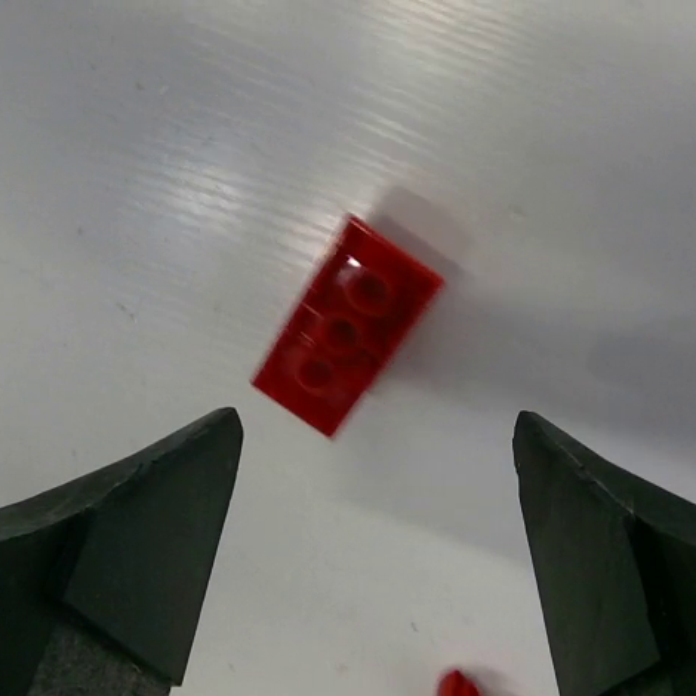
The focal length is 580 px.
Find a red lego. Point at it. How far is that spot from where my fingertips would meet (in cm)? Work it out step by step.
Where the fingertips would meet: at (374, 424), depth ≈ 14.9 cm
Red lego: at (369, 292), depth ≈ 16.1 cm
Ahead = object depth − fingertip depth = 16.1 − 14.9 = 1.2 cm
Right of the fingertips ≈ -0.2 cm
Down from the fingertips ≈ -3.5 cm
Straight-line distance = √(ahead² + right² + down²) = √(1.2² + (-0.2)² + (-3.5)²) = 3.7 cm
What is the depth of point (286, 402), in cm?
17.9
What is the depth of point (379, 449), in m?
0.202
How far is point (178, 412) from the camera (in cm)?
21.6
